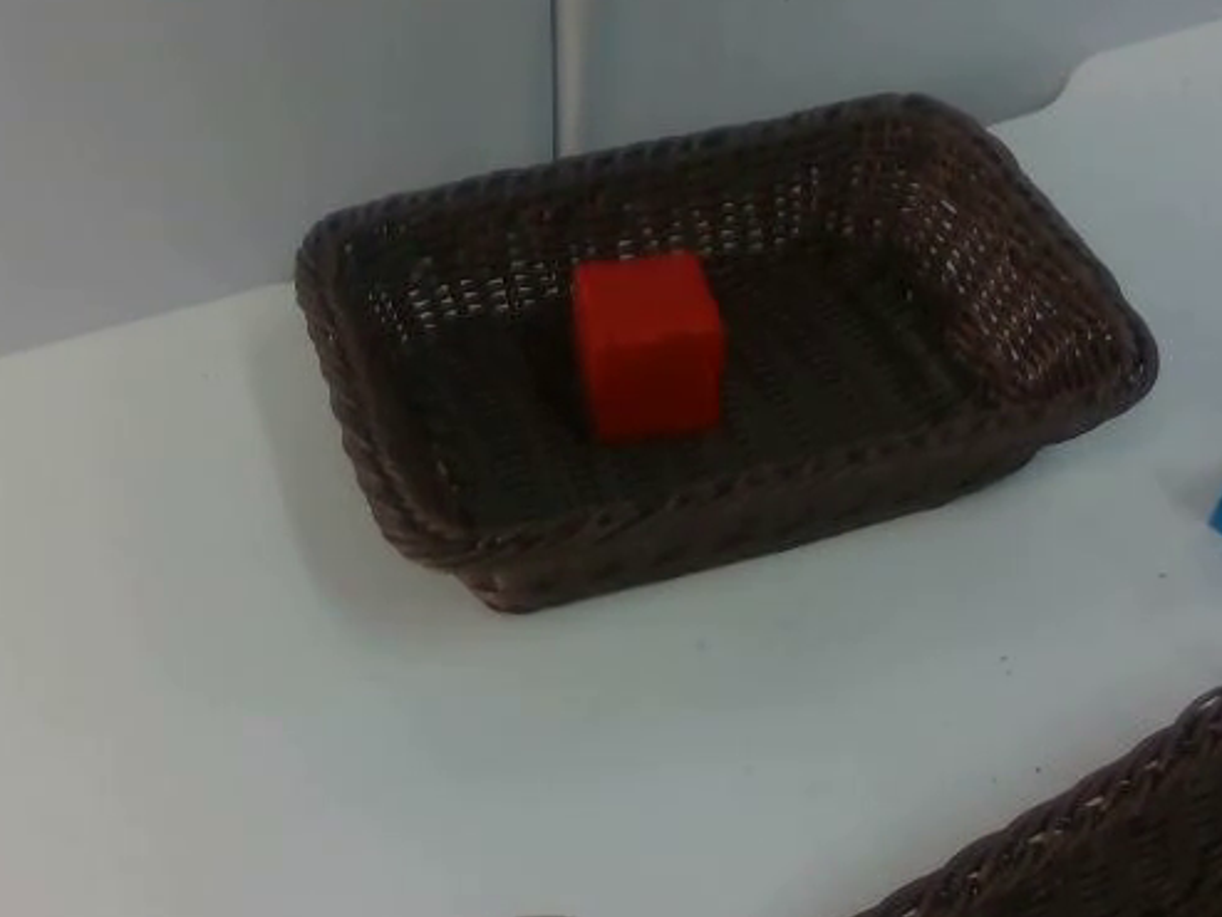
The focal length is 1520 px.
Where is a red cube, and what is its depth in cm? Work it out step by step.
Pixel: (650, 330)
Endpoints: (642, 260), (662, 434)
Span in pixels = √((662 − 642)² + (434 − 260)²) = 175 px
Real span ≈ 6.7 cm
Depth = focal length × real span / span in pixels = 1520 × 6.7 / 175 = 58.2 cm
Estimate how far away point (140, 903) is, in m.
0.50
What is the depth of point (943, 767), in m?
0.53
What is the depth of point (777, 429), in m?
0.61
